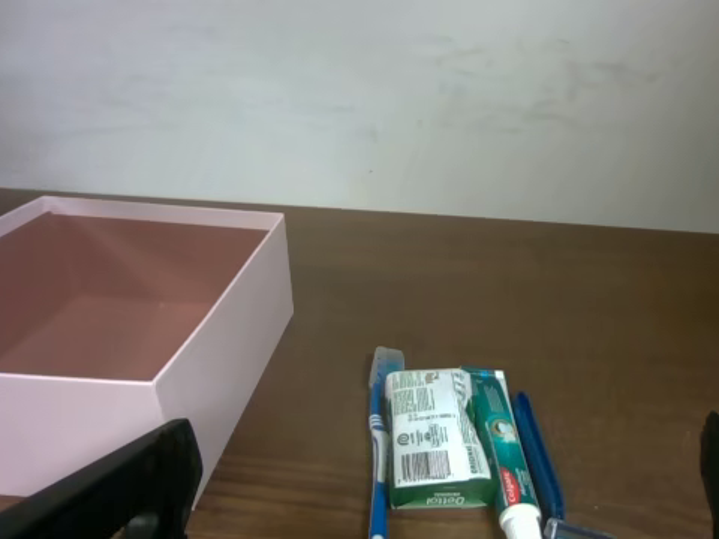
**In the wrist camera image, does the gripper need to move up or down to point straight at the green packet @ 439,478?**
down

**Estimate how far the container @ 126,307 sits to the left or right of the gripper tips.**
left 10.4 inches

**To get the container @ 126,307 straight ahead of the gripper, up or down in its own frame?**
down

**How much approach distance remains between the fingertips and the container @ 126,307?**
11.3 inches

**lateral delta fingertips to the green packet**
right 0.1 inches

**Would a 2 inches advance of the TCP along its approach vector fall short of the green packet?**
yes

